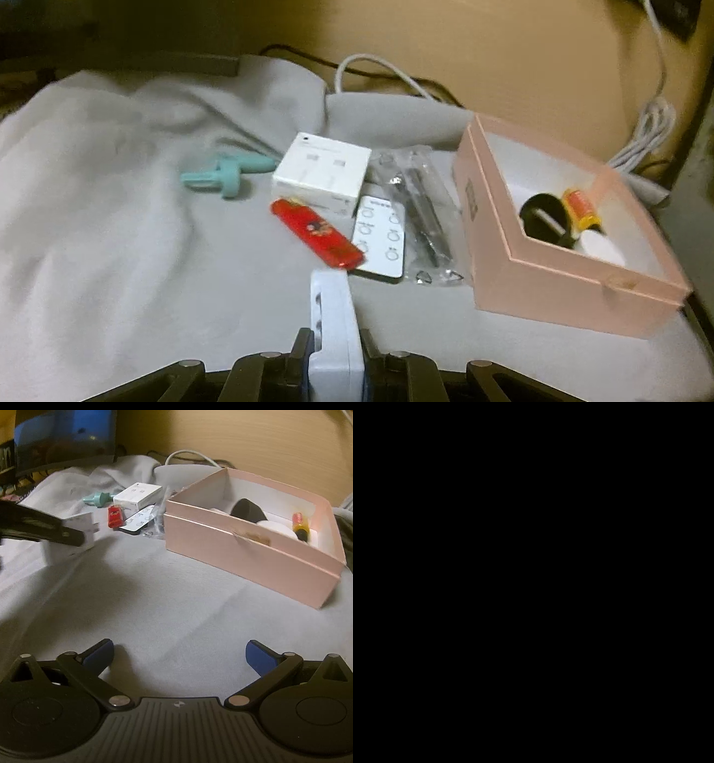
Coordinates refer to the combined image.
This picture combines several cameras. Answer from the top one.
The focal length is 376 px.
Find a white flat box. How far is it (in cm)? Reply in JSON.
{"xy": [323, 171], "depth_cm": 29.3}
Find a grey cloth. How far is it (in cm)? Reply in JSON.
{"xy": [82, 218], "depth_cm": 22.9}
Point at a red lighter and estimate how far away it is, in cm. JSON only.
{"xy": [315, 230], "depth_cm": 25.9}
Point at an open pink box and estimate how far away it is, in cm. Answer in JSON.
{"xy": [494, 238], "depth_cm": 24.2}
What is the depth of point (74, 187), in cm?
23.8
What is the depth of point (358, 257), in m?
0.24
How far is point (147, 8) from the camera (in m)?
0.27
